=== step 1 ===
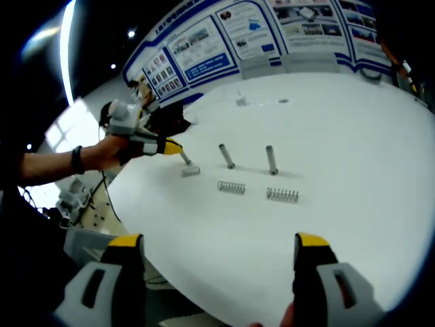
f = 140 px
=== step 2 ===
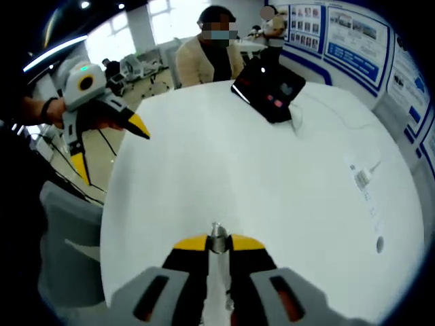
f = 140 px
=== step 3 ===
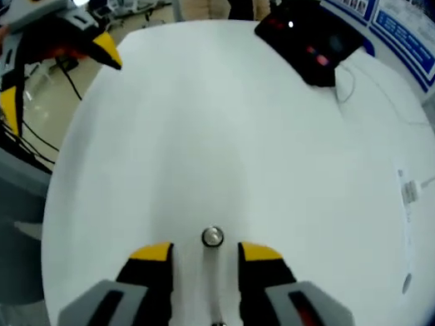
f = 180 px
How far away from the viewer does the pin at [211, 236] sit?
roughly 10.7 centimetres
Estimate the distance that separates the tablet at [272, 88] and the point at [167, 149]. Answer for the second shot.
roughly 30.4 centimetres
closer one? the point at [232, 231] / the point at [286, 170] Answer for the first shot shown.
the point at [232, 231]
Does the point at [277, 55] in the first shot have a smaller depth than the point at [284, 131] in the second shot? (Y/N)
N
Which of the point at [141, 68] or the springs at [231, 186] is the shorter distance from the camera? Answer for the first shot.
the springs at [231, 186]
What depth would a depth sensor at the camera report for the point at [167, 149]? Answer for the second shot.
roughly 30.4 centimetres
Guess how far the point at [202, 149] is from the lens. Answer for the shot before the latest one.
roughly 29.3 centimetres
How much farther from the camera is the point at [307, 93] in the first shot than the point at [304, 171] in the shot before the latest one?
18.4 centimetres
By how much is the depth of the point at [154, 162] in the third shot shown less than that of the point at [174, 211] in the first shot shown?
8.6 centimetres
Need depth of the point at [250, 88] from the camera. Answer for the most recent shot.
roughly 24.1 centimetres
